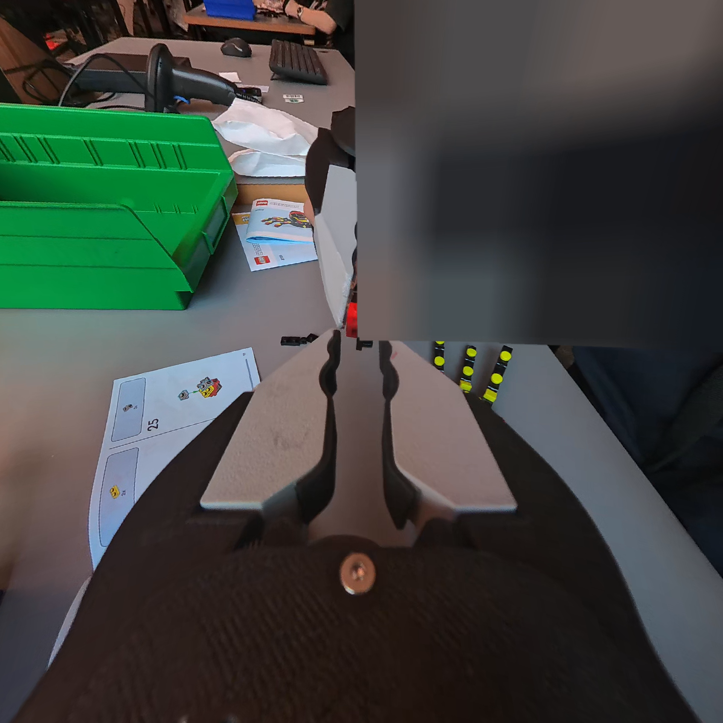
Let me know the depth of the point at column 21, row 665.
~0.137 meters.

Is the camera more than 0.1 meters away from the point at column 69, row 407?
Yes.

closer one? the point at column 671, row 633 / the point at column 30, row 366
The point at column 671, row 633.

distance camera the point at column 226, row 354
~0.256 meters.

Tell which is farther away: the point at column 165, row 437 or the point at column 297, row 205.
The point at column 297, row 205.

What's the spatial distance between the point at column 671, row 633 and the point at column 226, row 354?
~0.329 meters.

